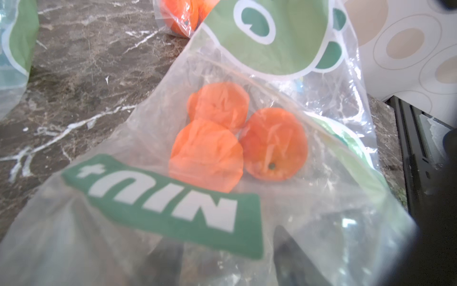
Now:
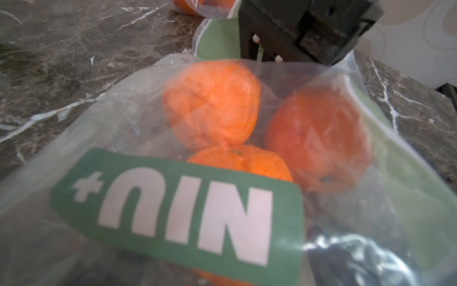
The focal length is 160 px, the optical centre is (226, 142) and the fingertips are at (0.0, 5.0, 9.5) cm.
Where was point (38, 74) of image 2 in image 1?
[67, 92]
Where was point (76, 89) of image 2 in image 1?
[97, 104]
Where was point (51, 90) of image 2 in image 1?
[79, 105]
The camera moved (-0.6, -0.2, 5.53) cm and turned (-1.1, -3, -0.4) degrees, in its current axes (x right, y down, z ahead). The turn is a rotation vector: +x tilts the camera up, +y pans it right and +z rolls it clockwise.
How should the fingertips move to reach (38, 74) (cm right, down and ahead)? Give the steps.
Same point in image 1: (67, 92)
Lens distortion: small
Without the rotation = (67, 92) rotated by (1.1, 3, 0.4) degrees = (82, 90)
Disparity in x = 82 − 38 = 44 px
Pixels from centre = 82 − 226 = -144 px
Depth = (focal length × move right − pixels from centre × move ahead) / disparity = (160 × (-0.6) − (-144) × 5.53) / 44 = (-96 − (-796.32)) / 44 = 700.32 / 44 = 15.9 cm
Right of the camera ≈ -18.7 cm
Down from the camera ≈ -6.3 cm
Offset = (right, down, depth) − fingertips = (-18.7, -6.3, 15.9) − (0.0, 5.0, 9.5) = (-18.7, -11.3, 6.4) cm
Between the fingers? no
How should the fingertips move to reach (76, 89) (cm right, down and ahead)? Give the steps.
Same point in image 1: (97, 104)
Lens distortion: small
Without the rotation = (97, 104) rotated by (1.1, 3, 0.4) degrees = (110, 101)
Disparity in x = 110 − 76 = 34 px
Pixels from centre = 110 − 226 = -116 px
Depth = (focal length × move right − pixels from centre × move ahead) / disparity = (160 × (-0.6) − (-116) × 5.53) / 34 = (-96 − (-641.48)) / 34 = 545.48 / 34 = 16.0 cm
Right of the camera ≈ -15.1 cm
Down from the camera ≈ -4.9 cm
Offset = (right, down, depth) − fingertips = (-15.1, -4.9, 16.0) − (0.0, 5.0, 9.5) = (-15.1, -9.9, 6.5) cm
Between the fingers? no
